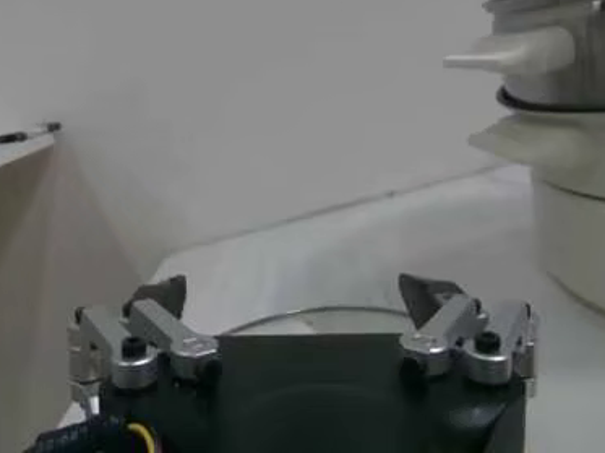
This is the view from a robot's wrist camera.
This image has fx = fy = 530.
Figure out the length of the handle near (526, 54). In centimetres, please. 8.2
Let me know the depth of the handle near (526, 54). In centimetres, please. 31.0
